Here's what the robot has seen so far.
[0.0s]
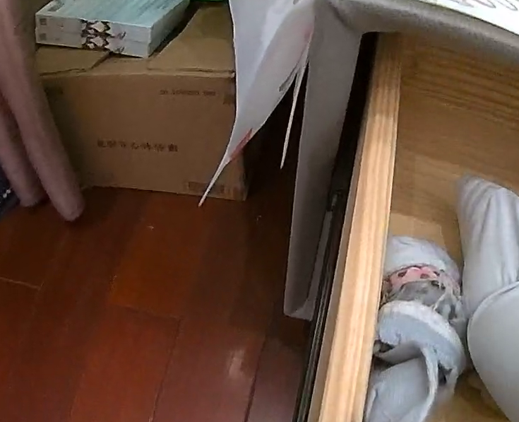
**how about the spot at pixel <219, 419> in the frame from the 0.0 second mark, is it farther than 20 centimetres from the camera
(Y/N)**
Y

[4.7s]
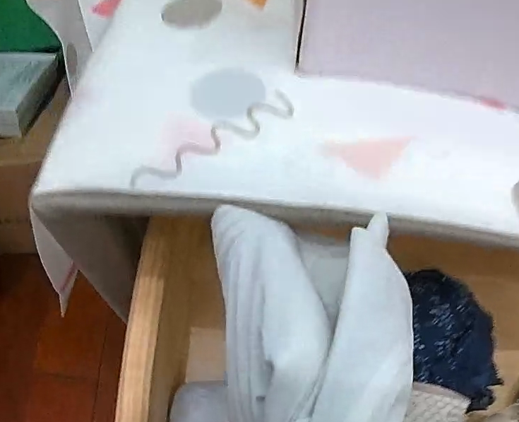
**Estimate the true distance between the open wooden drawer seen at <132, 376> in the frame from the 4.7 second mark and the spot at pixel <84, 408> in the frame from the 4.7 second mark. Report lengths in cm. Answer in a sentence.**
That's roughly 43.3 centimetres.

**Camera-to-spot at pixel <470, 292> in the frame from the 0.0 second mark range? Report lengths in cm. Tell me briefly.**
Estimated at 18.5 centimetres.

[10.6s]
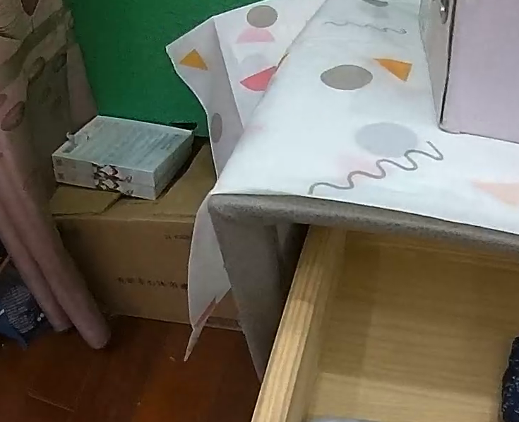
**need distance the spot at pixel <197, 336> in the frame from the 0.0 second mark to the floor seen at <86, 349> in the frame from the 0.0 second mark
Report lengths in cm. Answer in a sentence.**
The distance is about 15.5 centimetres.

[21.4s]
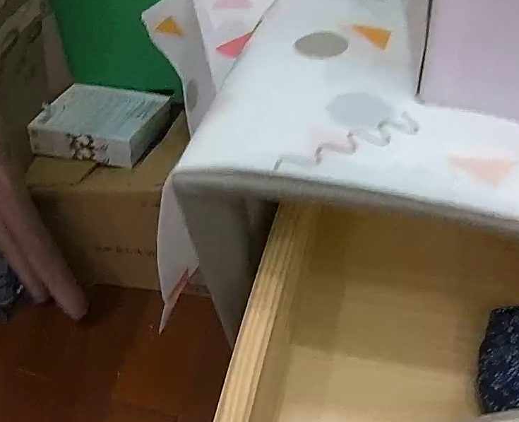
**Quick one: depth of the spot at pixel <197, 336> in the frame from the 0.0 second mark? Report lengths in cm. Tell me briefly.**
54.1 centimetres.

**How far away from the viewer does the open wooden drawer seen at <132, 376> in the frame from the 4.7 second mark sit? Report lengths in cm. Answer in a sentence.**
It's about 17.9 centimetres away.

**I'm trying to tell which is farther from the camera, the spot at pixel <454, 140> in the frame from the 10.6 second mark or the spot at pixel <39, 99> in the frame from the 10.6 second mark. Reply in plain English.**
The spot at pixel <39, 99> in the frame from the 10.6 second mark, I'd say.

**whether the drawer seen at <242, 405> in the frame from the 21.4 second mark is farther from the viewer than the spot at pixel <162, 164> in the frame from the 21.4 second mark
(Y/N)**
N

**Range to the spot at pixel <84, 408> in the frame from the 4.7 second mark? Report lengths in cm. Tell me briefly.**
Close to 52.1 centimetres.

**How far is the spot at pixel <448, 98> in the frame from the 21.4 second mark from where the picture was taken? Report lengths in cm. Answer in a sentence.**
It's 19.6 centimetres away.

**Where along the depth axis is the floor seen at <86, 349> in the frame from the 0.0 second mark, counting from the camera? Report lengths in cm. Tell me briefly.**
Roughly 53.2 centimetres from the viewpoint.

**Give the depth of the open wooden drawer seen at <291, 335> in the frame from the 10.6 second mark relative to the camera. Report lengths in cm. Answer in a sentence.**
That's 20.5 centimetres.

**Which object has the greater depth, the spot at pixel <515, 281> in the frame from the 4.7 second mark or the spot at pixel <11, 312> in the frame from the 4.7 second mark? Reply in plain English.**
The spot at pixel <11, 312> in the frame from the 4.7 second mark.

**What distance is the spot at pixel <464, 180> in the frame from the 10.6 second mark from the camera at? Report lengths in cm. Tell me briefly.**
Somewhere near 17.8 centimetres.

